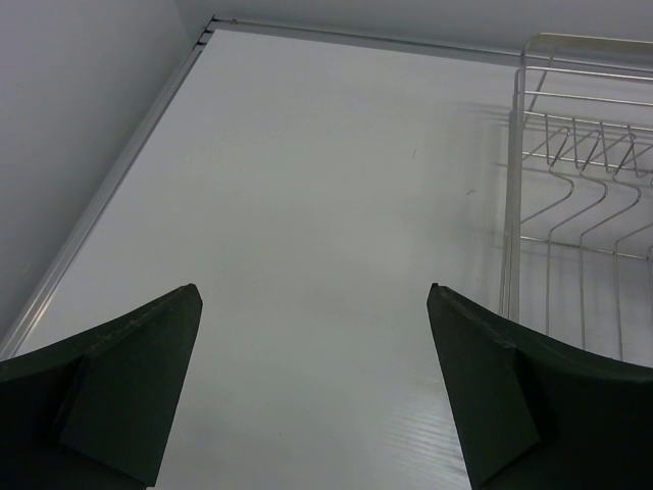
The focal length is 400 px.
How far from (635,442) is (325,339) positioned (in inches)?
13.41

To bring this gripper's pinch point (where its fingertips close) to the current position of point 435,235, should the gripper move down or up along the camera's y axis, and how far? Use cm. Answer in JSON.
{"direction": "up", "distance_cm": 2.9}

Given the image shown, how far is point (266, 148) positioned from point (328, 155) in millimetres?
79

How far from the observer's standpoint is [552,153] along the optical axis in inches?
18.45

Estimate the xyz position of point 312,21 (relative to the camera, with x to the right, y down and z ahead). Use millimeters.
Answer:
(-28, -349, 620)

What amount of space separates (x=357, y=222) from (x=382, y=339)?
0.133m

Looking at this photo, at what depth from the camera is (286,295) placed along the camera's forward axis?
1.340ft

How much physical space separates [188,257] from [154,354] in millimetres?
345

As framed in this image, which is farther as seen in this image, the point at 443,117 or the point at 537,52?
the point at 537,52

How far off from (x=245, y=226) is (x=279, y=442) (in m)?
0.226

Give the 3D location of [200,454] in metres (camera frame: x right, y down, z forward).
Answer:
(-0.113, 0.182, 0.345)

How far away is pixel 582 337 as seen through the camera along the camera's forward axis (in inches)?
14.48

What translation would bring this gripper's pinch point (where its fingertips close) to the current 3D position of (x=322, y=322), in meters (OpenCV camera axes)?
(-0.001, 0.057, 0.244)

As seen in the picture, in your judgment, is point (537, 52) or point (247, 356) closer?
point (247, 356)

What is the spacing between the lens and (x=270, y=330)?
1.288ft

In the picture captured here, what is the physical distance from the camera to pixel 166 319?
0.119 metres

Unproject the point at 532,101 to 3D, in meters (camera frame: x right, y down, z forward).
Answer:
(0.254, -0.181, 0.498)

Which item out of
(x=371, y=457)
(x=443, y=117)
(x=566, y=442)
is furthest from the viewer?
(x=443, y=117)

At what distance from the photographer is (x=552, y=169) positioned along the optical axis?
1.502 ft

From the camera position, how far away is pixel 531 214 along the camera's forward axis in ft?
1.418

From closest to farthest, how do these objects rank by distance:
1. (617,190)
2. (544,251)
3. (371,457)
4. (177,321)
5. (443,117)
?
1. (177,321)
2. (371,457)
3. (544,251)
4. (617,190)
5. (443,117)

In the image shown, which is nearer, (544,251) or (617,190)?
(544,251)

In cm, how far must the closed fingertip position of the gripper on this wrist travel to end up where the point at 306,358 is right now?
24.5

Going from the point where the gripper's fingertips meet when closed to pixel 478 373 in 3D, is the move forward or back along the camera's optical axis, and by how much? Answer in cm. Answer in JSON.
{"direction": "back", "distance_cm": 4.9}

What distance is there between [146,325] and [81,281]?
15.70 inches

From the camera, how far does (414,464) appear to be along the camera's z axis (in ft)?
1.085

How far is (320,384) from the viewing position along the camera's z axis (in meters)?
0.366
